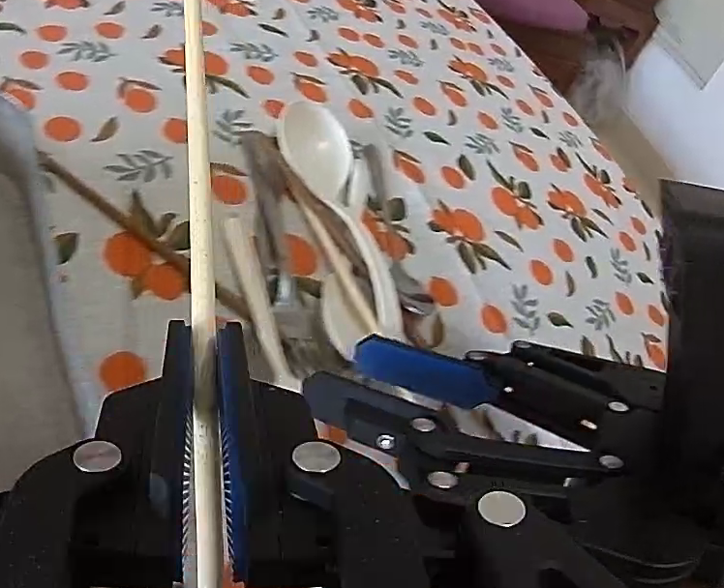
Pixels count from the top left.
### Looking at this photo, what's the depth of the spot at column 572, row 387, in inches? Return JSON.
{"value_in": 8.5}

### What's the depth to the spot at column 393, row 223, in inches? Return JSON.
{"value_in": 14.5}

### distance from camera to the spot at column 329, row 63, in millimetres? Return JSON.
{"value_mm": 443}

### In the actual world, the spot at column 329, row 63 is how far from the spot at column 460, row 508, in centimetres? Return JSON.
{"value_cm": 42.0}

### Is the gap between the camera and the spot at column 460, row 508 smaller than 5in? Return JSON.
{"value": true}

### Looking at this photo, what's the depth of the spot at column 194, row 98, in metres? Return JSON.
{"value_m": 0.155}

